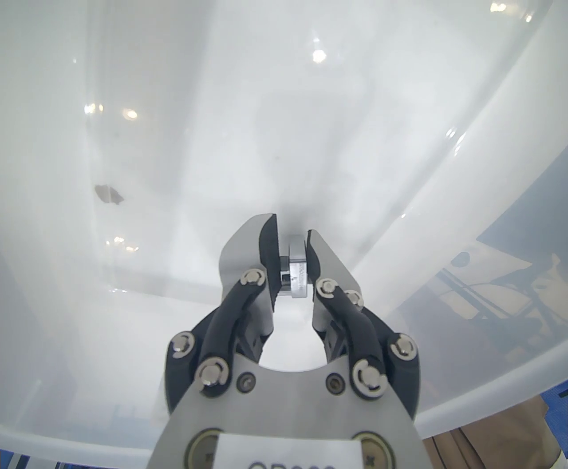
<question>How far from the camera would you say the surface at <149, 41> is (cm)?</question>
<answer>9.2 cm.</answer>
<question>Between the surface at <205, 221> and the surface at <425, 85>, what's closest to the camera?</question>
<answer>The surface at <425, 85>.</answer>
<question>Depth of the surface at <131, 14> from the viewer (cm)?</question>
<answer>8.6 cm.</answer>
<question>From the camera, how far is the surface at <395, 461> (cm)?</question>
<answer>4.4 cm.</answer>
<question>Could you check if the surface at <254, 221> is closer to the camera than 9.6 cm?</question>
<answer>No.</answer>
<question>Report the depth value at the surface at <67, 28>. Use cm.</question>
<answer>8.6 cm.</answer>
